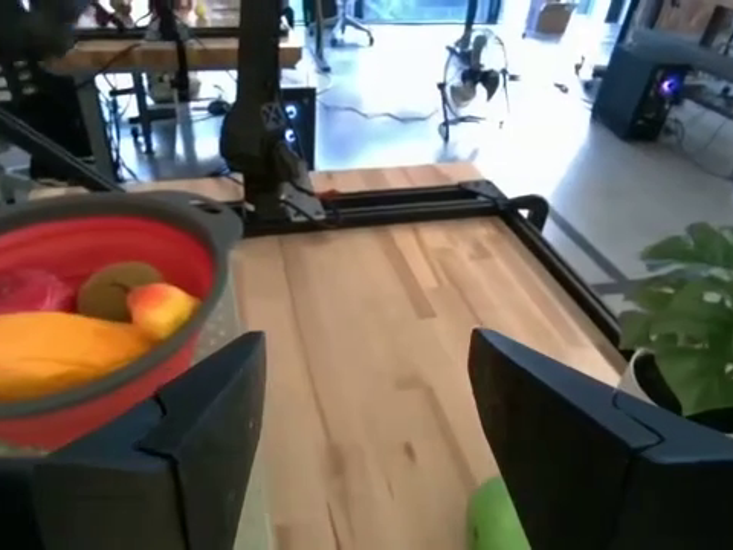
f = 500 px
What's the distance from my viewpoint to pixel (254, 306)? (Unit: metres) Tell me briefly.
It's about 0.59 metres away.
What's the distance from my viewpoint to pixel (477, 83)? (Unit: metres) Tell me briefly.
It's about 3.18 metres away.
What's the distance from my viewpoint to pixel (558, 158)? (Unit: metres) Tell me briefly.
It's about 3.03 metres away.
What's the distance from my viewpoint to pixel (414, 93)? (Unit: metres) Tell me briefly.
It's about 3.79 metres away.
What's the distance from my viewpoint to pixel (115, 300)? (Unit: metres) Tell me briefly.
It's about 0.29 metres away.
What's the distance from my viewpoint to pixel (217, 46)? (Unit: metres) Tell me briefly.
It's about 1.49 metres away.
